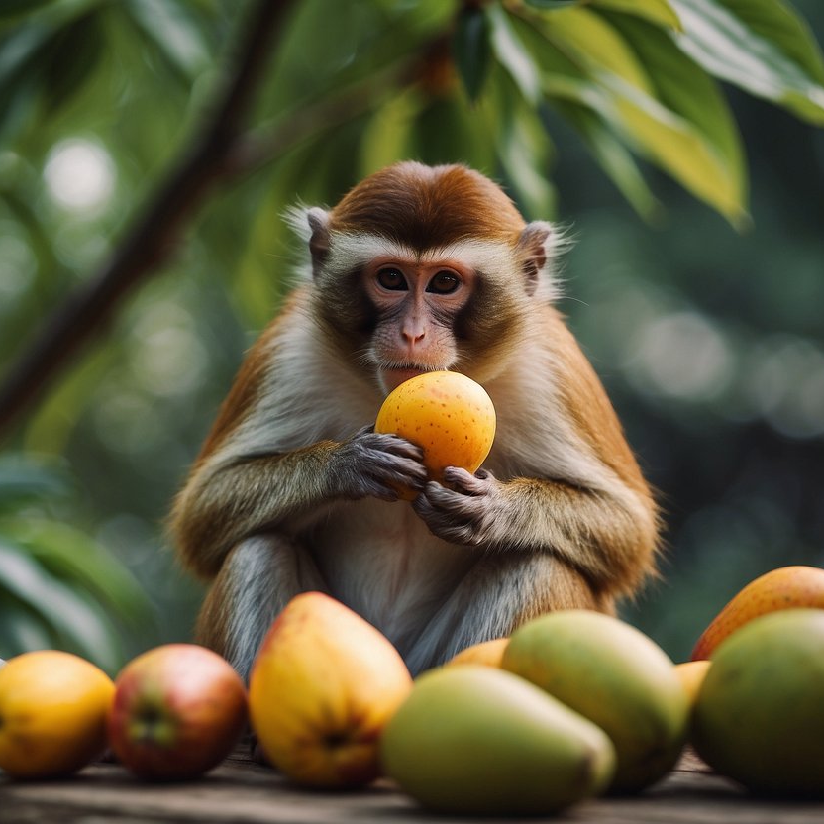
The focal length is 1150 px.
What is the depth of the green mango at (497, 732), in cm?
181.9
